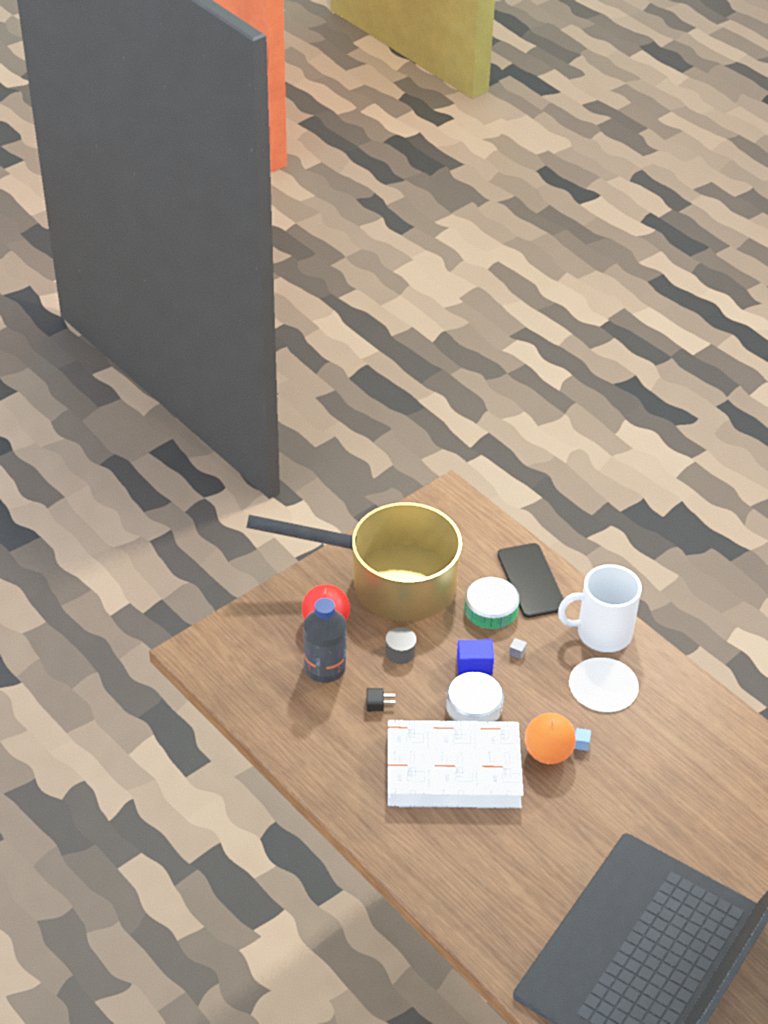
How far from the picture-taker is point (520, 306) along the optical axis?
446.9 centimetres

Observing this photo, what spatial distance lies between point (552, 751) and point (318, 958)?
0.829 metres

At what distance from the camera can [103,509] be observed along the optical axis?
155.00 inches

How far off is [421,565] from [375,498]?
1.112m

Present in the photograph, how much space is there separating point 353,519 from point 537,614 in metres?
1.178

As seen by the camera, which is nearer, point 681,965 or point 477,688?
point 681,965

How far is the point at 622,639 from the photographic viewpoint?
2747mm

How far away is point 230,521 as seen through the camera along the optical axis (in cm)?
391.9

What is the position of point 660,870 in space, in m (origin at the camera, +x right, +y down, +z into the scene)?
(0.382, 0.496, 2.467)

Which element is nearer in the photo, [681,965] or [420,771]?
[681,965]

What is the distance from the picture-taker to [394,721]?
261.7 centimetres

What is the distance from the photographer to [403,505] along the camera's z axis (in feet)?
9.336

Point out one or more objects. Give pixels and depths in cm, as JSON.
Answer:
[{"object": "book", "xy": [454, 764], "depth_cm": 256.4}, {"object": "bottle", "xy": [325, 642], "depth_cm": 263.9}]

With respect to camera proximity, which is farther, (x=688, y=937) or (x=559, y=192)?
(x=559, y=192)

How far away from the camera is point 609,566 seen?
8.998 feet

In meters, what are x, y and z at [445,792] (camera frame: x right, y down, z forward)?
(0.087, 0.398, 2.529)

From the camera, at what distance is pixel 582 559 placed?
3.860 meters

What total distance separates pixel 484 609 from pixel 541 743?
0.929ft
